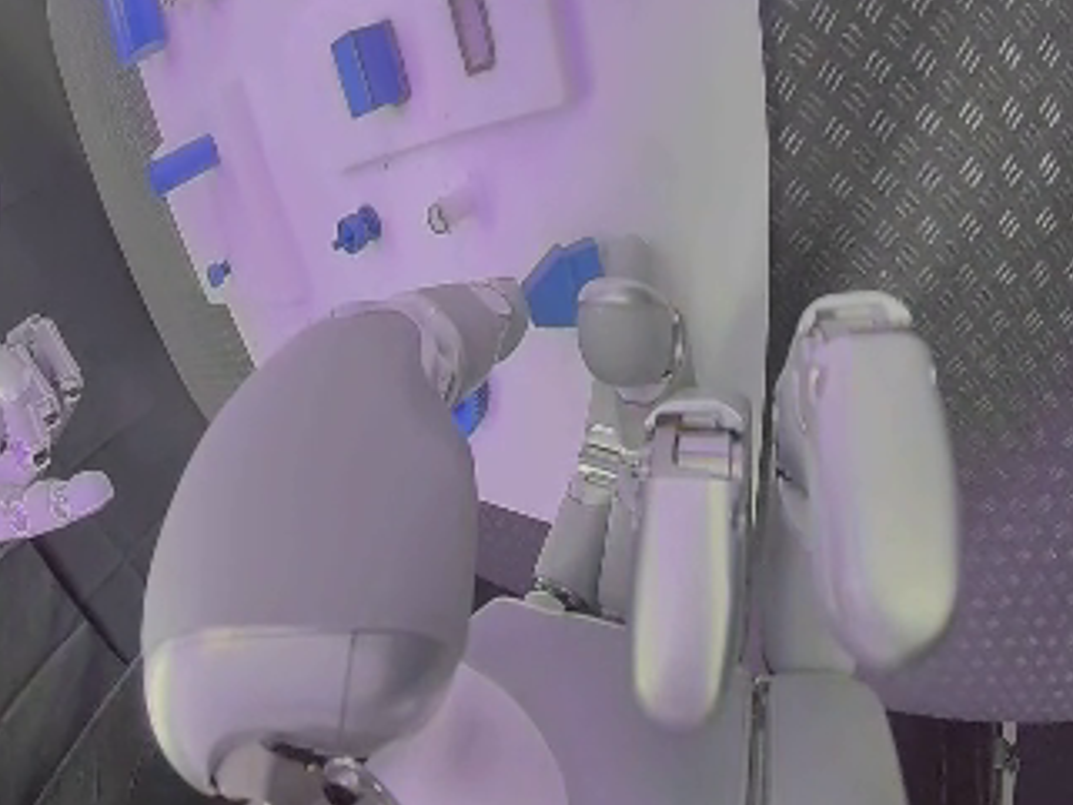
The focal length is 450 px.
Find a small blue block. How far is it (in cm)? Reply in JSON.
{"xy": [369, 61], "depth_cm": 12.0}
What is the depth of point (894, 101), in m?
0.08
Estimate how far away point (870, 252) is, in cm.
9.8
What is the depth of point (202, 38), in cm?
18.7
